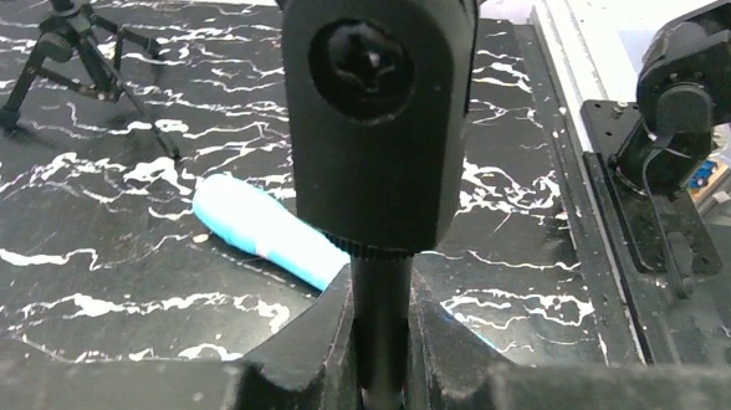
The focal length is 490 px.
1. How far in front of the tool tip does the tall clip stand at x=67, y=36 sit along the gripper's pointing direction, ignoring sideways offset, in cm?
26.0
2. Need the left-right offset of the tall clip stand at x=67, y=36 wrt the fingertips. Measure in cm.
left 24.4
